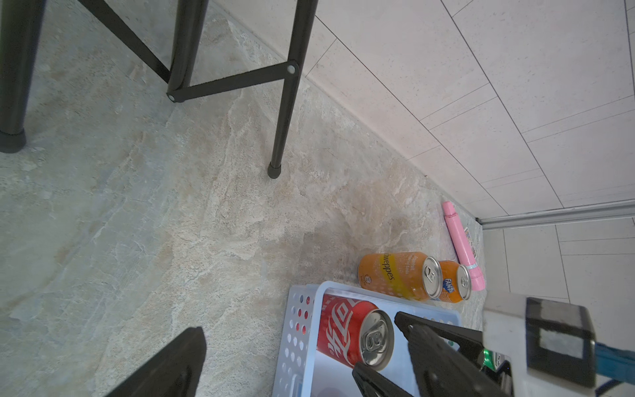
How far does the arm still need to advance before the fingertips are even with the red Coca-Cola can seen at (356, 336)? roughly 2.9 in
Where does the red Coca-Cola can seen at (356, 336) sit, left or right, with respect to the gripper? right
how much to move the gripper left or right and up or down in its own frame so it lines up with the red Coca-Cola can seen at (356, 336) right by 1.8 in and down by 4.2 in
